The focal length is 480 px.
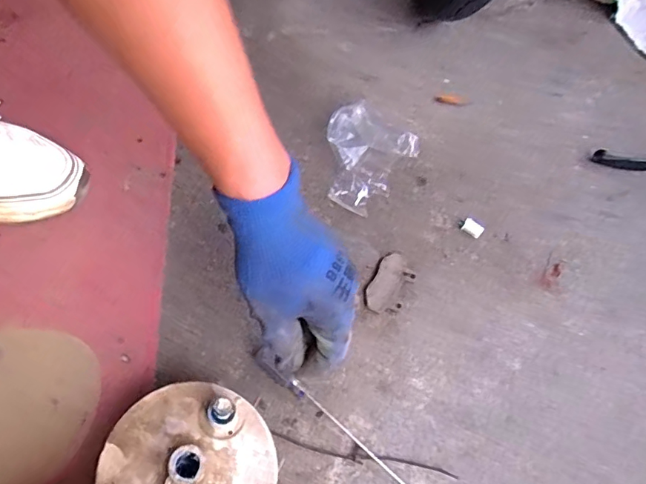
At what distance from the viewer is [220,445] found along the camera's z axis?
1.114 ft

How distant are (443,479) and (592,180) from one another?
39.2cm

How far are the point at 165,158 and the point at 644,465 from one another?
1.756ft

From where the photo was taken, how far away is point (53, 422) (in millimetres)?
367

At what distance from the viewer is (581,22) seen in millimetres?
744

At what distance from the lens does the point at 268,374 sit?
1.379ft

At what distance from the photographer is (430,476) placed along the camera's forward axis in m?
0.39

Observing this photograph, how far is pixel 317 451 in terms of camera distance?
39.2cm

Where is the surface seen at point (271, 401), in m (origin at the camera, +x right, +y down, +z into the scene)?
(-0.045, 0.137, 0.410)

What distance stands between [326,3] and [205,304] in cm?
51.9

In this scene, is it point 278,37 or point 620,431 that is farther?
point 278,37

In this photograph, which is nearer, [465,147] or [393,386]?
[393,386]

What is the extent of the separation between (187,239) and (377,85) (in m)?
0.33

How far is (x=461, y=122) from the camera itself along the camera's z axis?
624 mm

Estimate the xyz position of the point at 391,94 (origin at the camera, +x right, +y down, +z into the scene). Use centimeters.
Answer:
(8.6, -18.9, 62.3)

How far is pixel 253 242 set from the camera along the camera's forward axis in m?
0.31

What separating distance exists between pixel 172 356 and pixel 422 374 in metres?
0.23

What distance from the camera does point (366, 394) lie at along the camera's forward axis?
427 millimetres

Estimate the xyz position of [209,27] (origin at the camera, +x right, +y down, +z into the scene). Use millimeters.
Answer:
(-61, -115, 252)

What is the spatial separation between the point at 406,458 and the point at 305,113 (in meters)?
0.40

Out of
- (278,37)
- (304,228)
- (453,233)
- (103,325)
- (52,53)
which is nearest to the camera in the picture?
(304,228)

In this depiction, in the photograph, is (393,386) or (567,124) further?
(567,124)

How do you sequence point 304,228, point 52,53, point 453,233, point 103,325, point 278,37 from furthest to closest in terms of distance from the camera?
point 278,37
point 52,53
point 453,233
point 103,325
point 304,228
